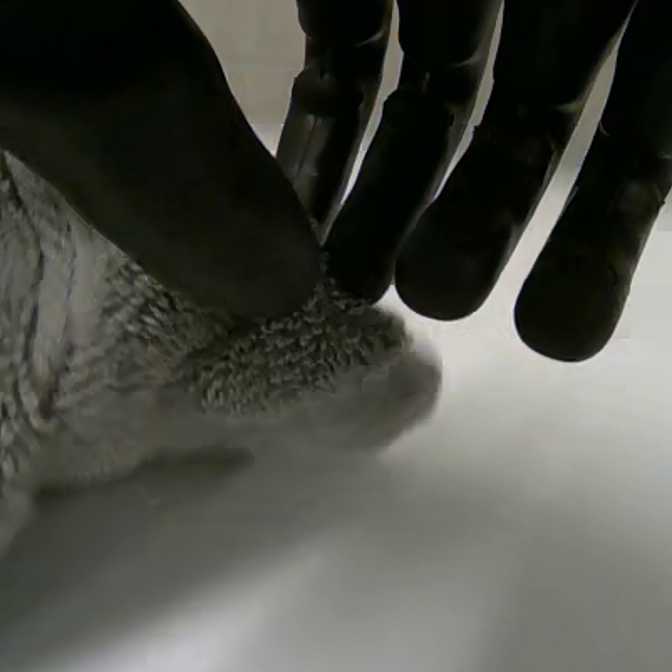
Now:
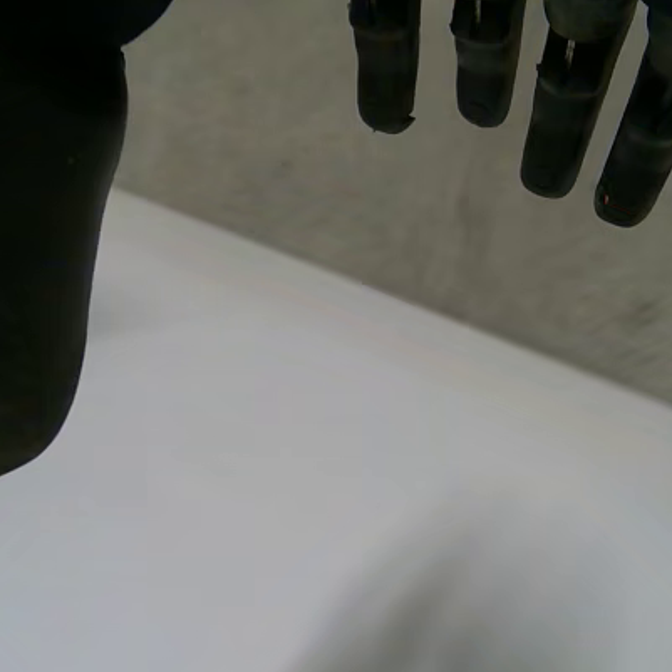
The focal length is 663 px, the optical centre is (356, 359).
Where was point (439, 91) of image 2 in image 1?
out of view
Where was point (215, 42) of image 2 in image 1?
out of view
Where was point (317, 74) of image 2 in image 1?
out of view
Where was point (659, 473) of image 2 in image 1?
out of view
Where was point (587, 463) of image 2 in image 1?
out of view
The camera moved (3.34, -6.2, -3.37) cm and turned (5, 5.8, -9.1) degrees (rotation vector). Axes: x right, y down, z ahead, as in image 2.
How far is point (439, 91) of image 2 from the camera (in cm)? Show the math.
Match in image 1: out of view, so can't triangulate
Depth by eye ~ 64.9 cm
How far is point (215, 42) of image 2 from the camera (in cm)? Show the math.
Match in image 1: out of view, so can't triangulate
Depth by eye ~ 77.3 cm
